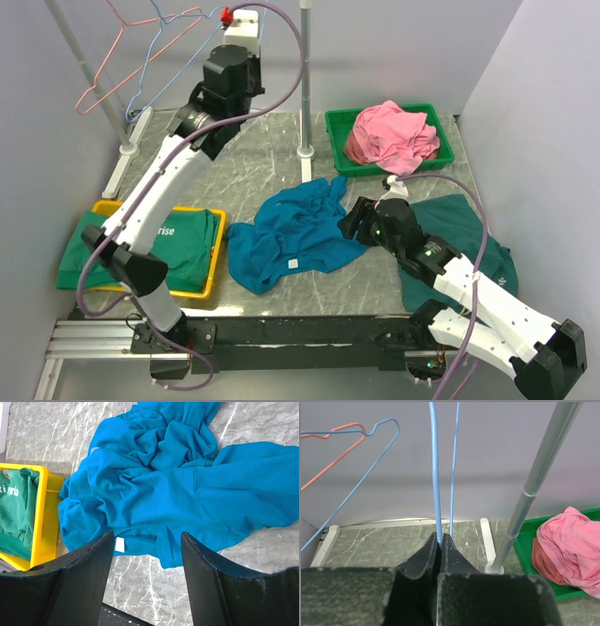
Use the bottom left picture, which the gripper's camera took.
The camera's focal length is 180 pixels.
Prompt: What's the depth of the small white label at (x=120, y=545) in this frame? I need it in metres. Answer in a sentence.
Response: The depth is 0.326 meters.

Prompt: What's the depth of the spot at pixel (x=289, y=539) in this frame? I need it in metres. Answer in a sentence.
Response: The depth is 0.221 meters.

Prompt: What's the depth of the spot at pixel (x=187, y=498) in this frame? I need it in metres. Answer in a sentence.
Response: The depth is 0.233 meters.

